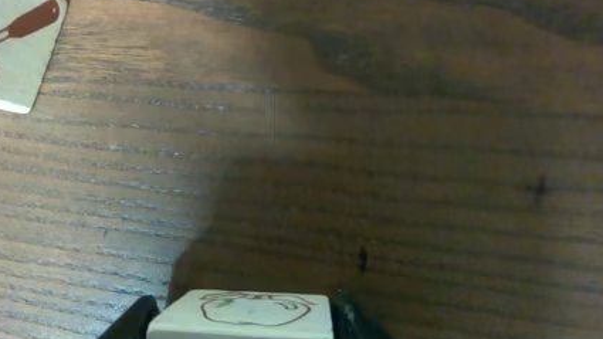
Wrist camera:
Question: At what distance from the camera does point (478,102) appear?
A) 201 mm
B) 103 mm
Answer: B) 103 mm

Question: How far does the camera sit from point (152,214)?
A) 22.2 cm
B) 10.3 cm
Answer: B) 10.3 cm

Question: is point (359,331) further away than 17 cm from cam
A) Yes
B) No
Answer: B) No

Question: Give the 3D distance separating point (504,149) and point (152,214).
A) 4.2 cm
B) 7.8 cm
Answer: B) 7.8 cm

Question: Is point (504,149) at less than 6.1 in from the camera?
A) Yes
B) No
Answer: A) Yes

